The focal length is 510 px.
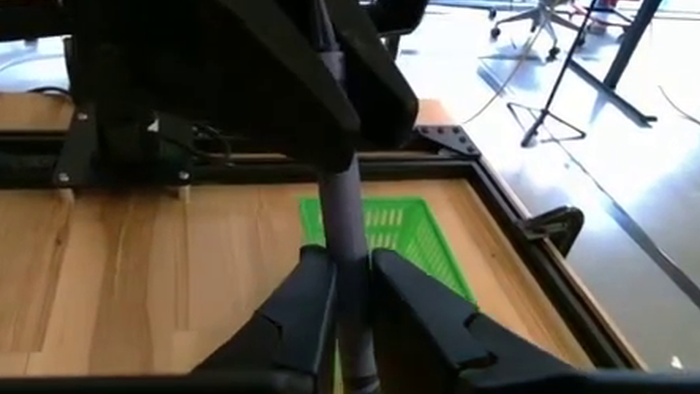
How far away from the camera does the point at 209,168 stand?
19.76 inches

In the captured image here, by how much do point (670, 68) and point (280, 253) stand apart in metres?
3.972

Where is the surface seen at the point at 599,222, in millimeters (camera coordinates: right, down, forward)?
(992, 99, 2133)

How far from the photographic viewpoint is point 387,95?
3.80 inches

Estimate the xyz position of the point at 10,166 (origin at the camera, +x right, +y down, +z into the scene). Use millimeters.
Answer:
(-311, -27, 443)

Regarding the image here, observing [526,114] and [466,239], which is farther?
[526,114]

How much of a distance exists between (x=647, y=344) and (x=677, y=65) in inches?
109.37

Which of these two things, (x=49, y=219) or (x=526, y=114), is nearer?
(x=49, y=219)

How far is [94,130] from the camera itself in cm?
50.2

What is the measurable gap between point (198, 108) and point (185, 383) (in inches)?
3.59

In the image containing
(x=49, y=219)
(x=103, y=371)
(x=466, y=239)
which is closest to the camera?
(x=103, y=371)

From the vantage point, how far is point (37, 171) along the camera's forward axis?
45.1cm

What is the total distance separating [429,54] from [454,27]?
0.592 meters

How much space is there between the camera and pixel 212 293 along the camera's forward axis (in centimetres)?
40.6

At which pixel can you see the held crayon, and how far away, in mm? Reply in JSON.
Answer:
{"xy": [343, 234], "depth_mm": 103}

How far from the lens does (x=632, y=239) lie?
208.1cm

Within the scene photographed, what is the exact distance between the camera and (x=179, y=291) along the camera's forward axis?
1.311 ft

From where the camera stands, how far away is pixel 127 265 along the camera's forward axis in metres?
0.411
